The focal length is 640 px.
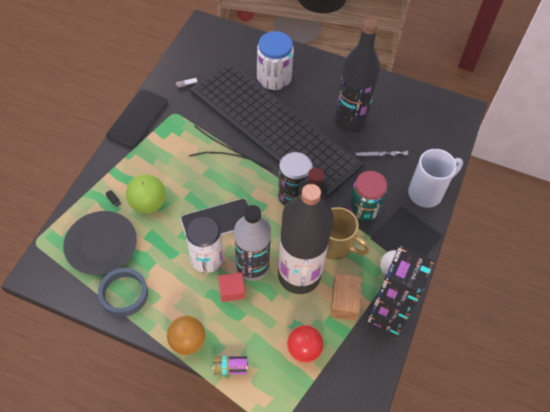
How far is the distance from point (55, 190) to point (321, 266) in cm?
155.1

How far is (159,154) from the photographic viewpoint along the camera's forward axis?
144.3cm

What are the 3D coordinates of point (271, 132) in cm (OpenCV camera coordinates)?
(-0.8, -16.7, 146.4)

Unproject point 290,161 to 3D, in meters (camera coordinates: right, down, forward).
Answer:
(0.032, -0.090, 1.296)

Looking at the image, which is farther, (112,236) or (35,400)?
(35,400)

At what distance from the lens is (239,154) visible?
144.8 centimetres

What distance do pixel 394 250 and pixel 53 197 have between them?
1.570 metres

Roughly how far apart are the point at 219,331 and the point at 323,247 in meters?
0.274

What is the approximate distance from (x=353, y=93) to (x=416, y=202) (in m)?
0.271

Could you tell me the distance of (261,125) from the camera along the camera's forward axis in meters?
1.474

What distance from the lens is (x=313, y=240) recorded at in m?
1.087

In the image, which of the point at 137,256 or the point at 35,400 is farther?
the point at 35,400

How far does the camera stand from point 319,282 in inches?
50.92

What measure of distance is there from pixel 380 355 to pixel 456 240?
1260 millimetres

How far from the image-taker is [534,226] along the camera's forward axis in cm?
242.0

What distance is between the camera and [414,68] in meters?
2.818

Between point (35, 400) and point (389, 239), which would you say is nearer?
point (389, 239)

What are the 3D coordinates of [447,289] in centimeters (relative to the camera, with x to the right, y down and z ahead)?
(60.8, 29.6, 227.6)

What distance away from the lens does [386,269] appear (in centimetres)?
126.8

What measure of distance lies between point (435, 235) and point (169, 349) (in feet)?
1.940

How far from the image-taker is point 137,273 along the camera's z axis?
4.152 feet
